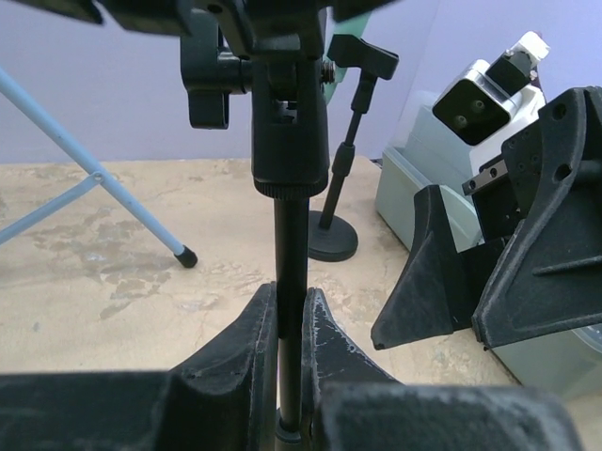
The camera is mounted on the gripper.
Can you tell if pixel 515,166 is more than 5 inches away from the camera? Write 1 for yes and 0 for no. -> 1
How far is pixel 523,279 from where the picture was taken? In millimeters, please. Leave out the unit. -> 162
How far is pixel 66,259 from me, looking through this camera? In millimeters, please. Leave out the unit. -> 462
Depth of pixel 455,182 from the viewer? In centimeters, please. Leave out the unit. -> 52.6
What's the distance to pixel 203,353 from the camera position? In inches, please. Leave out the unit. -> 3.4
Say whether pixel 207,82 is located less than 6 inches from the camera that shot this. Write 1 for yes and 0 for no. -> 1
